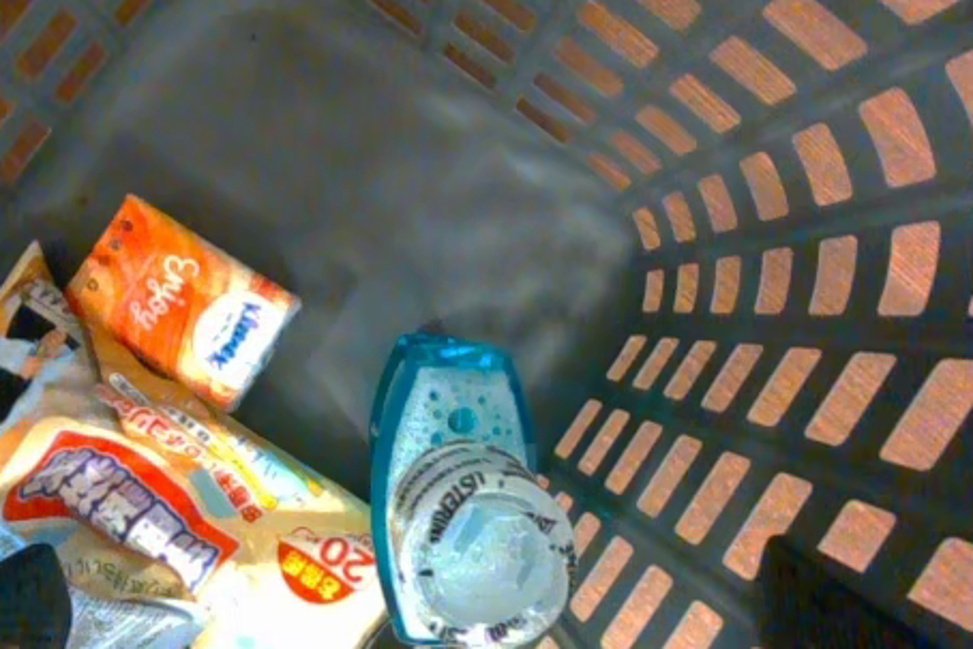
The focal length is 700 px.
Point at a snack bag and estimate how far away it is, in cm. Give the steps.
Pixel: (178, 298)
Edges: (92, 249), (266, 358)
Span in pixels = √((266 − 92)² + (358 − 249)²) = 205 px
Real span ≈ 7.6 cm
Distance from the camera = focal length × real span / span in pixels = 700 × 7.6 / 205 = 26.0 cm
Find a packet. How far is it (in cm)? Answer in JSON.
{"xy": [178, 512], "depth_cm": 24.6}
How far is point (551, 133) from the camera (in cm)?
27.9
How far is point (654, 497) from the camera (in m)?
0.206
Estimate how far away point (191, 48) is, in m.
0.280
